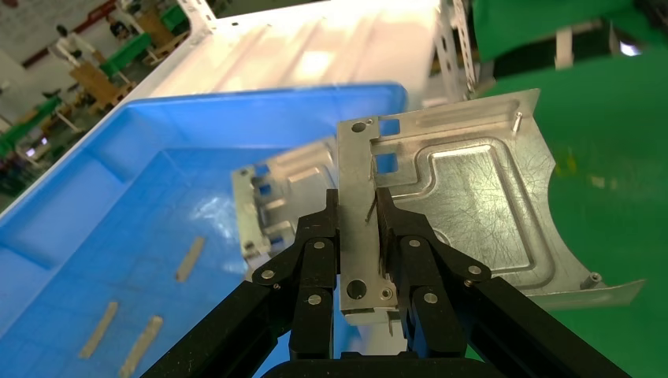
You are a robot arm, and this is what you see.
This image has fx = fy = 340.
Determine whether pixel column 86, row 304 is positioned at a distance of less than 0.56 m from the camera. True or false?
True.

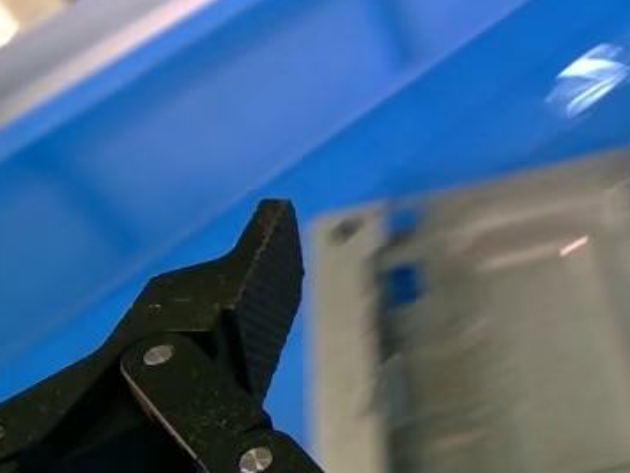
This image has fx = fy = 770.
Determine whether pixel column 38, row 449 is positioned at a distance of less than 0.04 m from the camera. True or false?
False.

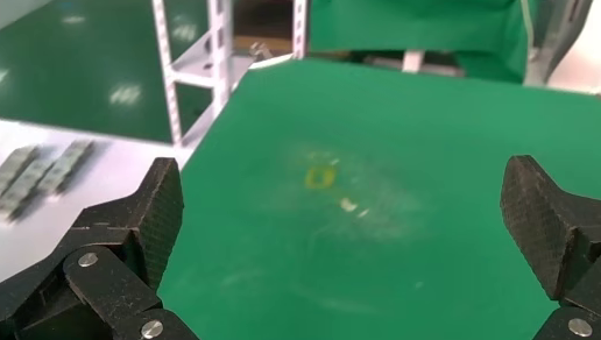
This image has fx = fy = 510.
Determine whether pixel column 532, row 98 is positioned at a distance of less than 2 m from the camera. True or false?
True.

